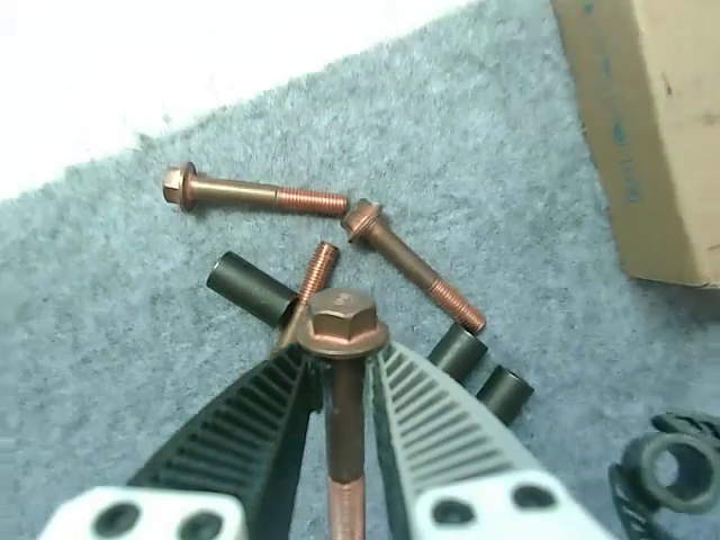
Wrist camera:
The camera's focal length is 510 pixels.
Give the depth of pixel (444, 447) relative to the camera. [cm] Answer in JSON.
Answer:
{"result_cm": 8.9}
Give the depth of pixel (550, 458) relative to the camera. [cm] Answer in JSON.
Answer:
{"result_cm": 22.0}
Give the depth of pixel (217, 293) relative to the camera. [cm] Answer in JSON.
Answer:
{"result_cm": 21.4}
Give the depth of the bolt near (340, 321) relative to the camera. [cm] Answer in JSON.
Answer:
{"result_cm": 11.9}
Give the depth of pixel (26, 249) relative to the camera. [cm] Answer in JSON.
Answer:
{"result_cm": 22.5}
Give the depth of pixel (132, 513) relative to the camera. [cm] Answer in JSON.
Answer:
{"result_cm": 7.3}
